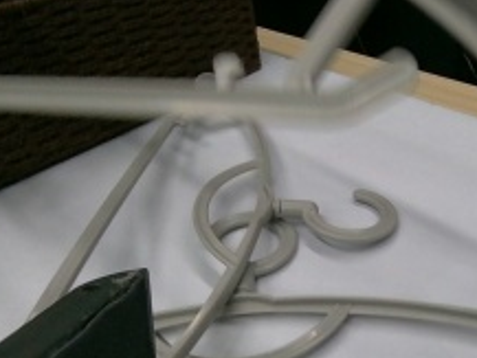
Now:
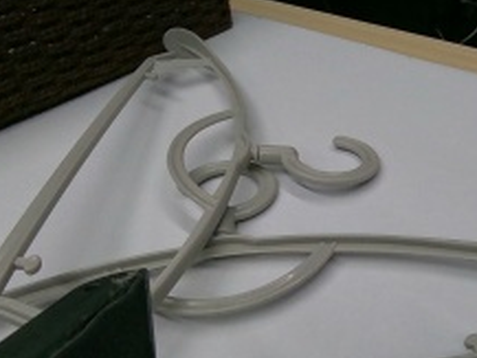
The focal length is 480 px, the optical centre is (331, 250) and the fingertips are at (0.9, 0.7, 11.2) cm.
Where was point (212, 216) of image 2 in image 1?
[233, 272]
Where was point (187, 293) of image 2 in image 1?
[207, 351]
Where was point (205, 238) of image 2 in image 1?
[227, 294]
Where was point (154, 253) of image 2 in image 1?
[179, 309]
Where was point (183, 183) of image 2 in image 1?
[206, 236]
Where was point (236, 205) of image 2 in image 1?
[257, 260]
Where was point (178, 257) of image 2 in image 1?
[201, 313]
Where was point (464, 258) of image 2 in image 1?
[476, 327]
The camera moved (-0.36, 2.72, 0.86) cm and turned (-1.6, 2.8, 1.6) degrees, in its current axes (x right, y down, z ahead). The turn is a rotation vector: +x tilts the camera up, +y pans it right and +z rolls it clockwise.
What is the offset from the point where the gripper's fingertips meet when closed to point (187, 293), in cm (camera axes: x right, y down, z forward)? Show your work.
Match in image 1: (207, 351)
Lens distortion: small
Without the rotation = (207, 351) rotated by (1.6, -2.8, -1.6) degrees = (185, 342)
Shift in y = 342 - 293 = 49 px
Pixels from centre = 342 - 250 = 92 px
Depth = (focal length · move down - pixels from centre · move ahead) / shift = (480 · 2.72 - 92 · 0.86) / 49 = (1305.6 - 79.12) / 49 = 1226.48 / 49 = 25.0 cm
Right of the camera = (x - centre x) · depth / focal length = (187 - 331) · 25.0 / 480 = -7.5 cm
Down from the camera = (y - centre y) · depth / focal length = (293 - 250) · 25.0 / 480 = 2.2 cm
From the fingertips = (right, down, depth) - fingertips = (-7.5, 2.2, 25.0) - (0.9, 0.7, 11.2) = (-8.4, 1.5, 13.8) cm
Would closing now pinch that exact spot? no
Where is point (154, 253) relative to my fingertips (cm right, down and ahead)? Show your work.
Match in image 1: (179, 309)
Lens distortion: small
Without the rotation = (179, 309) rotated by (1.6, -2.8, -1.6) degrees = (155, 301)
Shift in y = 301 - 253 = 48 px
Pixels from centre = 301 - 250 = 51 px
Depth = (focal length · move down - pixels from centre · move ahead) / shift = (480 · 2.72 - 51 · 0.86) / 48 = (1305.6 - 43.86) / 48 = 1261.74 / 48 = 26.3 cm
Right of the camera = (x - centre x) · depth / focal length = (154 - 331) · 26.3 / 480 = -9.7 cm
Down from the camera = (y - centre y) · depth / focal length = (253 - 250) · 26.3 / 480 = 0.2 cm
From the fingertips = (right, down, depth) - fingertips = (-9.7, 0.2, 26.3) - (0.9, 0.7, 11.2) = (-10.6, -0.5, 15.1) cm
Would closing now pinch that exact spot? no
